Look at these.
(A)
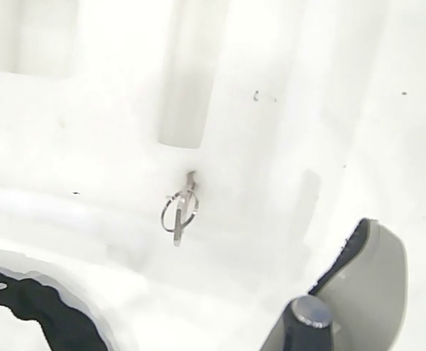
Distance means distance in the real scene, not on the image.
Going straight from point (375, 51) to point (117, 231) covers 16 centimetres.
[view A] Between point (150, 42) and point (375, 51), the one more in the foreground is point (150, 42).
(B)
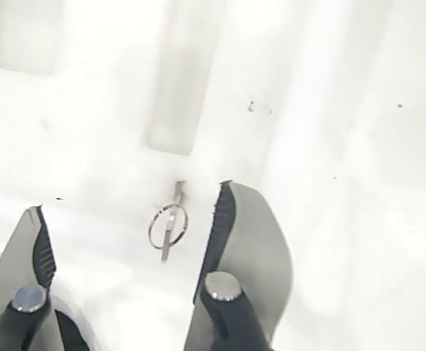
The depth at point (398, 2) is 18 centimetres.
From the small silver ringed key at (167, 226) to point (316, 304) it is 10 centimetres.
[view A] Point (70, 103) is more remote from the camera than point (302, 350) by 9 centimetres.
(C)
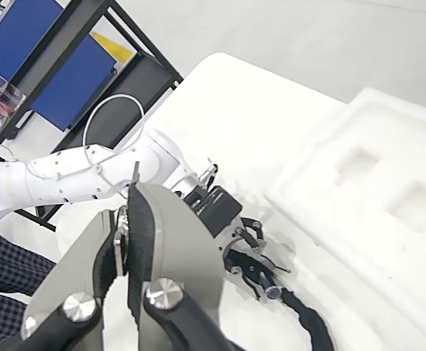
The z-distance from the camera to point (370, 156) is 49 centimetres.
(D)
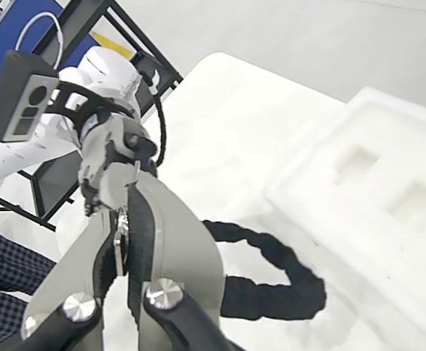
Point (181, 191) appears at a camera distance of 68 centimetres.
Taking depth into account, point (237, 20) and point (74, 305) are 210 centimetres apart.
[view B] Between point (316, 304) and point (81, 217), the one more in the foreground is point (81, 217).
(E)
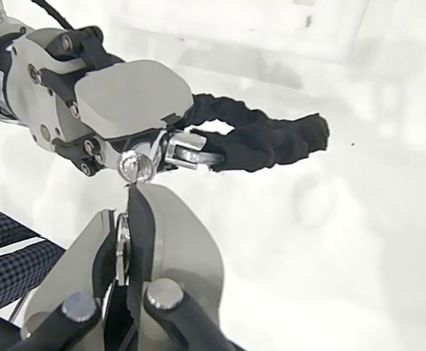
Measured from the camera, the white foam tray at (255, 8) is 43 centimetres away.
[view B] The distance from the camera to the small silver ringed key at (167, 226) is 16 centimetres.
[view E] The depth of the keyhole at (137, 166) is 16 centimetres.
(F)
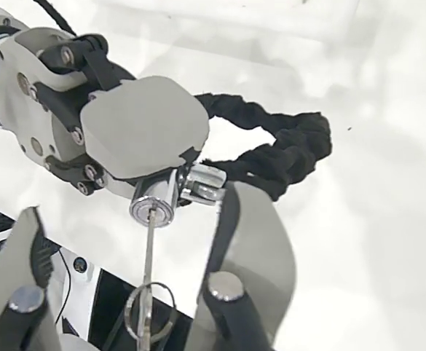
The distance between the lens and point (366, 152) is 43 centimetres.
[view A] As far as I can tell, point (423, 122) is 20 centimetres from the camera.
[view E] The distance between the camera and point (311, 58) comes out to 41 centimetres.
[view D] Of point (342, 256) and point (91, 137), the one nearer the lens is point (91, 137).
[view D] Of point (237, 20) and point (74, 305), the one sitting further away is point (237, 20).
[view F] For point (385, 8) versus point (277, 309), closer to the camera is point (277, 309).
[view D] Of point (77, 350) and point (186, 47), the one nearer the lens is point (77, 350).
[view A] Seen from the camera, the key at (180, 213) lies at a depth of 17 centimetres.
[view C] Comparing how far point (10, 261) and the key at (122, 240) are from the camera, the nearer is the key at (122, 240).
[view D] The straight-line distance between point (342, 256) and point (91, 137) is 32 centimetres.
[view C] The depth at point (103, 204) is 79 centimetres.
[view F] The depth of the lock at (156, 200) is 14 centimetres.
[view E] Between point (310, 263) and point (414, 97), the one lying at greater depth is point (310, 263).
